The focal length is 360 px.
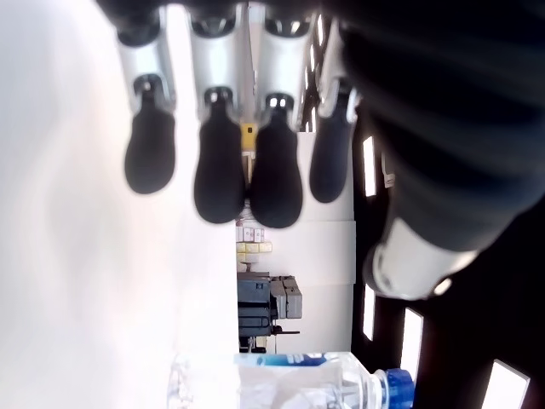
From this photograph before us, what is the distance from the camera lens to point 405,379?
16.9 cm

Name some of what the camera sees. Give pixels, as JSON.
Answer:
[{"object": "bottle", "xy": [298, 386]}]

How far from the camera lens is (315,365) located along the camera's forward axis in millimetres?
167
